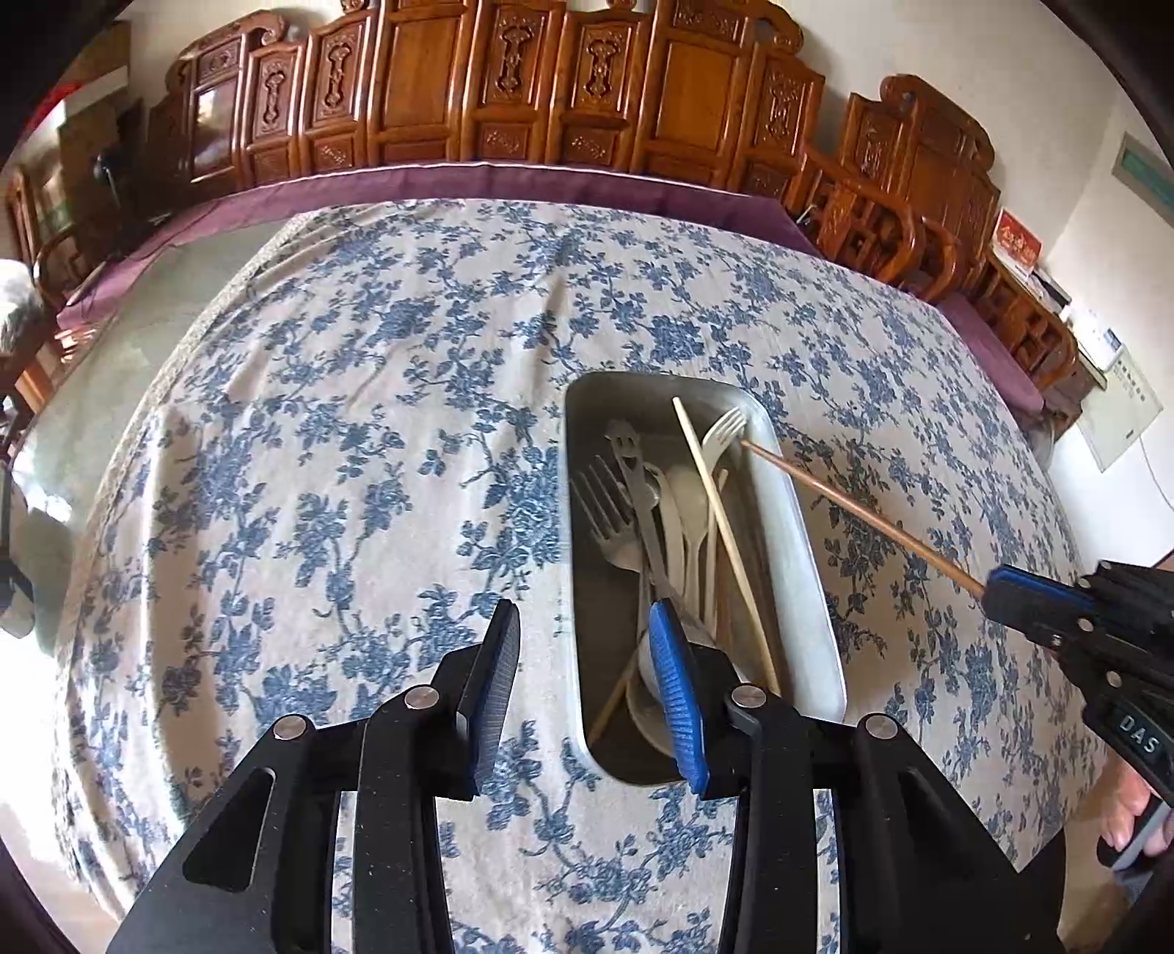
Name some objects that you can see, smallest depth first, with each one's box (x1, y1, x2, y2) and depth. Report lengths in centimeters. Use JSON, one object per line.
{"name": "metal fork", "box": [571, 455, 643, 573], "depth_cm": 22.3}
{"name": "white plastic fork", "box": [667, 407, 746, 615], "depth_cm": 25.2}
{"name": "metal tray", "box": [564, 371, 846, 784], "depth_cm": 25.4}
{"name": "purple seat cushion", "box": [57, 162, 818, 329], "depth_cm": 86.2}

